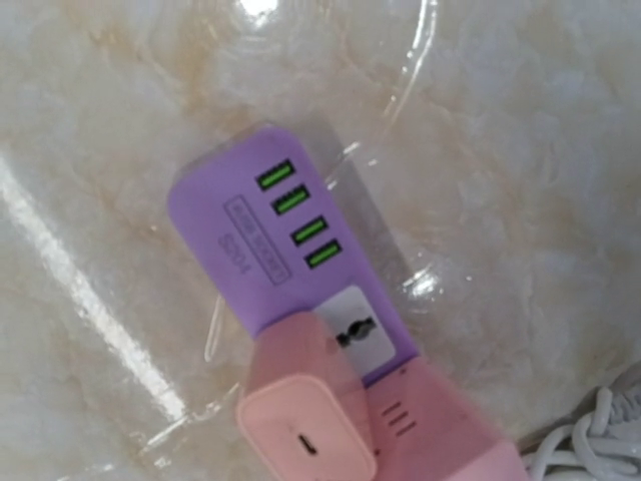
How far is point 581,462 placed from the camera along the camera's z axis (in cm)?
23.4

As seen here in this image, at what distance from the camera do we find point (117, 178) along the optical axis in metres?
0.181

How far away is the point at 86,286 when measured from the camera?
187 mm

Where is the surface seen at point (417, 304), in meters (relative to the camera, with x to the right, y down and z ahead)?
(0.044, 0.027, 0.217)

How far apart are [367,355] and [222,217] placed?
71 millimetres

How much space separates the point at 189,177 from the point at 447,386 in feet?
0.357

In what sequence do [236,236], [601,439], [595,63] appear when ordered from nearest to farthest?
1. [236,236]
2. [595,63]
3. [601,439]

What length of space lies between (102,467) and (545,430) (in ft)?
0.734

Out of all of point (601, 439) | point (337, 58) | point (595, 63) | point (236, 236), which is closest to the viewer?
point (236, 236)

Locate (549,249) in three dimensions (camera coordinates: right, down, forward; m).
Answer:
(0.108, 0.004, 0.225)

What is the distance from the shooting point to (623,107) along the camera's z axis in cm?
21.6

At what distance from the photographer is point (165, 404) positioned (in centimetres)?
20.5

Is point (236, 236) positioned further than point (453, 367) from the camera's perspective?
No

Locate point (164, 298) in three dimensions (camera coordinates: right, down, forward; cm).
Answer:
(-5.9, 2.2, 19.5)

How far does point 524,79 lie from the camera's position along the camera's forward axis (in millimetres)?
203

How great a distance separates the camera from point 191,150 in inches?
7.23

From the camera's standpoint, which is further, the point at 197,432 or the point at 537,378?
the point at 537,378

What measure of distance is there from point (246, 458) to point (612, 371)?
0.199 meters

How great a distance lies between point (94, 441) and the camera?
0.203 metres

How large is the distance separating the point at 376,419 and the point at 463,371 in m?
0.082

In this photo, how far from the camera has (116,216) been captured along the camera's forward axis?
18.4 centimetres

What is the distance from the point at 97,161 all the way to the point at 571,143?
19.9 cm

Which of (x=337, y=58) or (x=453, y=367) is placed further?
(x=453, y=367)
